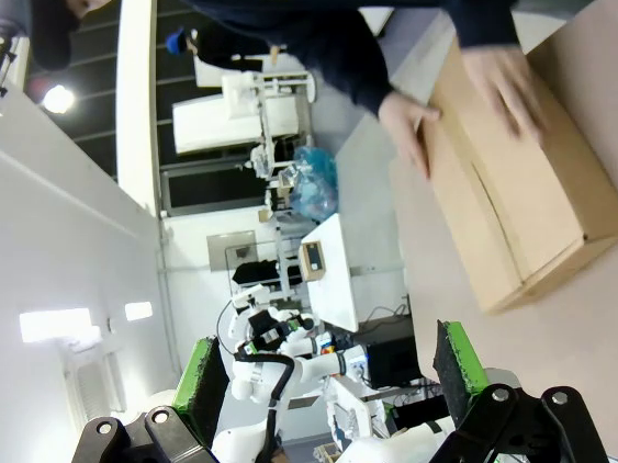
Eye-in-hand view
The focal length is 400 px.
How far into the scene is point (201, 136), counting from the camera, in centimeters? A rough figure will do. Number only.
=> 482
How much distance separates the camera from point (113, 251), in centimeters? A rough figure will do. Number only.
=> 329
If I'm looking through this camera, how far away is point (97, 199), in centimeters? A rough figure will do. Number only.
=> 308
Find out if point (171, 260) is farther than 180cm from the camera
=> Yes.
